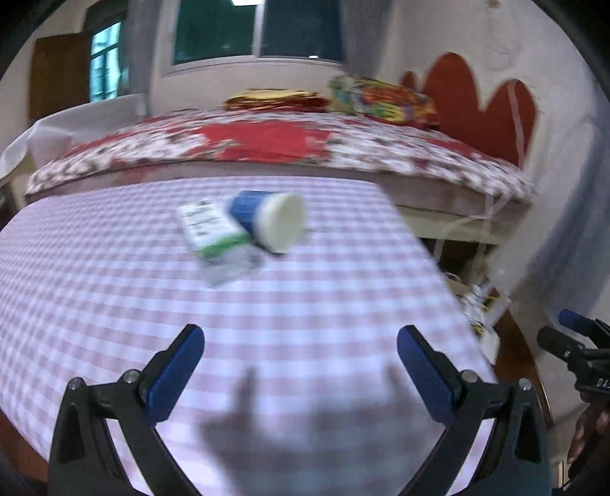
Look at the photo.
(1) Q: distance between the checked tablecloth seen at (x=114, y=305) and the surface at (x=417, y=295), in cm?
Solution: approximately 32.6 cm
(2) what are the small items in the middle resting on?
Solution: they're on a surface covered with a purple and white checked cloth.
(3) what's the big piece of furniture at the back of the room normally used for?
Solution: sleeping or lying down
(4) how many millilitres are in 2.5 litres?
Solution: there are 2500 millilitres in 2.5 litres.
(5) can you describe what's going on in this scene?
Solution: a gripper with dark jaws is facing a checked cloth with a small white and green item and a blue and white cylinder on it. behind that there's a bed with a red and white floral cover and a red headboard, plus a window with grey curtains. another dark gripper is partly visible at the right edge.
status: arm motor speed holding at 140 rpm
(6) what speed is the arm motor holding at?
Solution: the arm motor is holding at 140 rpm.
